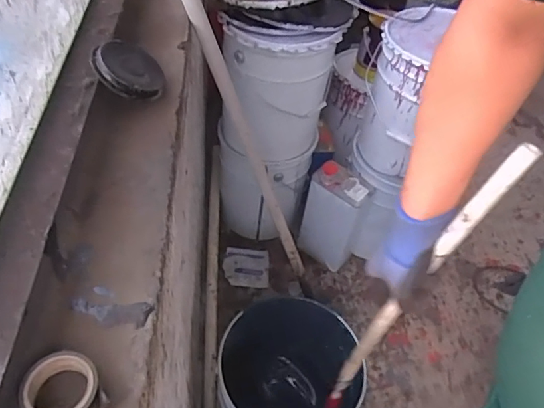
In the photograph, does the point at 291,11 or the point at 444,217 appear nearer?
the point at 444,217

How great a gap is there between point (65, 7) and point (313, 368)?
98.3cm

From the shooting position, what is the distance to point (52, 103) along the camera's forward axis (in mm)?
482

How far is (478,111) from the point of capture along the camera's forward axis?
18.76 inches

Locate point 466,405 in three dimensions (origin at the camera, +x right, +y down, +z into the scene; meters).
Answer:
(0.514, 0.530, 1.327)

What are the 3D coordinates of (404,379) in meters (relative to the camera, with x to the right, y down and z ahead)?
(0.354, 0.470, 1.339)

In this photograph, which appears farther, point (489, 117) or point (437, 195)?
point (437, 195)

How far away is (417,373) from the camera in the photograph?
135.6cm

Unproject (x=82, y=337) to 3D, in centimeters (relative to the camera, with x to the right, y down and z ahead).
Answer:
(-14.5, 10.2, 37.6)

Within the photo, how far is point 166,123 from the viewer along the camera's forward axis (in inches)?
21.42

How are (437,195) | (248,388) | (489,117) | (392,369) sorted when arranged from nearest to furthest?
(489,117), (437,195), (248,388), (392,369)

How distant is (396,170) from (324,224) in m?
0.304

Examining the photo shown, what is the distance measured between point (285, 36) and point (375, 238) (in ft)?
2.222

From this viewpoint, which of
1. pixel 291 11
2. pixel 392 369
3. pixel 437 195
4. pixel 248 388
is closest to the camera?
pixel 437 195

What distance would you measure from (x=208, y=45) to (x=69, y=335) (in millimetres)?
526

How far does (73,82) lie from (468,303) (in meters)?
1.372

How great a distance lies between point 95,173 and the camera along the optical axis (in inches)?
18.96

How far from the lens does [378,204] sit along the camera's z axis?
138.5 cm

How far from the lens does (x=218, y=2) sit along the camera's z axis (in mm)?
1069

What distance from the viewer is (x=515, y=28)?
0.424m

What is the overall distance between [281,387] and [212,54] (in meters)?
0.798

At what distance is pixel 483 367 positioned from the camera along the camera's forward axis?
1.384 meters

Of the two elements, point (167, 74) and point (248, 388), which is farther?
point (248, 388)
